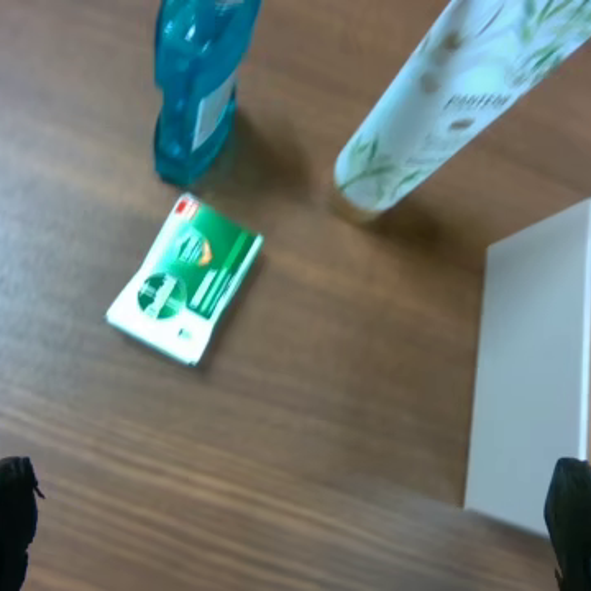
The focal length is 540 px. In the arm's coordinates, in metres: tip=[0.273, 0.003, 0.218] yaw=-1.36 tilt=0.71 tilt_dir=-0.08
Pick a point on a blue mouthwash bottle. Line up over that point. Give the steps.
Blue mouthwash bottle: at (204, 27)
Spot straight below the gripper: (196, 436)
Offset right in the picture ≈ -0.015 m
Offset up in the picture ≈ 0.170 m
Picture right, in the arm's axes = (cos(yaw), sin(yaw)) = (cos(-1.36), sin(-1.36)) = (0.209, -0.978)
Picture up, in the arm's axes = (-sin(yaw), cos(yaw)) = (0.978, 0.209)
Move = offset right * picture right + offset up * picture up = -0.015 * (0.209, -0.978) + 0.170 * (0.978, 0.209) = (0.163, 0.050) m
New position = tip + move = (0.273, 0.003) + (0.163, 0.050) = (0.436, 0.053) m
Distance to move = sqrt(0.163^2 + 0.050^2) = 0.170 m
Lined up already (within 0.02 m)? 0.170 >= 0.02, so no
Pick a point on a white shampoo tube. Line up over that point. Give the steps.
White shampoo tube: at (496, 43)
Spot straight below the gripper: (196, 436)
Offset right in the picture ≈ 0.097 m
Offset up in the picture ≈ 0.156 m
Picture right, in the arm's axes = (cos(yaw), sin(yaw)) = (cos(-1.36), sin(-1.36)) = (0.209, -0.978)
Picture up, in the arm's axes = (-sin(yaw), cos(yaw)) = (0.978, 0.209)
Move = offset right * picture right + offset up * picture up = 0.097 * (0.209, -0.978) + 0.156 * (0.978, 0.209) = (0.173, -0.062) m
New position = tip + move = (0.273, 0.003) + (0.173, -0.062) = (0.446, -0.059) m
Distance to move = sqrt(0.173^2 + (-0.062)^2) = 0.184 m
Lined up already (within 0.02 m)? 0.184 >= 0.02, so no
